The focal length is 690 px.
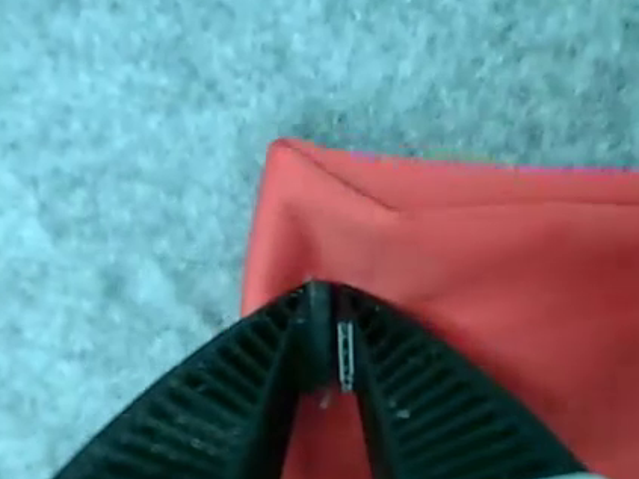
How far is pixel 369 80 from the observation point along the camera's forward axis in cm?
11.5

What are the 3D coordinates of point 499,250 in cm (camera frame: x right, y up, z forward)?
(3.1, -0.2, 11.8)

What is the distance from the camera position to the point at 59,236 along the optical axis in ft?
0.39

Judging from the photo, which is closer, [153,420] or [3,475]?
[153,420]

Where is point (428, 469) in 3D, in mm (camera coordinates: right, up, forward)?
(14, -28, 87)

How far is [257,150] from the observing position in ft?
0.38

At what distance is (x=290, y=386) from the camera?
114 mm

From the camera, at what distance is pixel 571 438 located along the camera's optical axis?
0.13 m

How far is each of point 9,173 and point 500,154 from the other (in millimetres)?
83

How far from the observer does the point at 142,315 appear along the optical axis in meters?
0.12

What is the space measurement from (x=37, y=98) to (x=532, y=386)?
10.0 cm

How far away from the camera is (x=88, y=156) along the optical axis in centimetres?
11.5

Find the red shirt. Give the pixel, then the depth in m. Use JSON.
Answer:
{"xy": [570, 302], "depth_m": 0.123}

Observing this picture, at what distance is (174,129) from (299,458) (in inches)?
2.47

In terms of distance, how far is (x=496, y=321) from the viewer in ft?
0.41

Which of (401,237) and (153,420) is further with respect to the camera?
(401,237)

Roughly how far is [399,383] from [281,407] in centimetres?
2.0
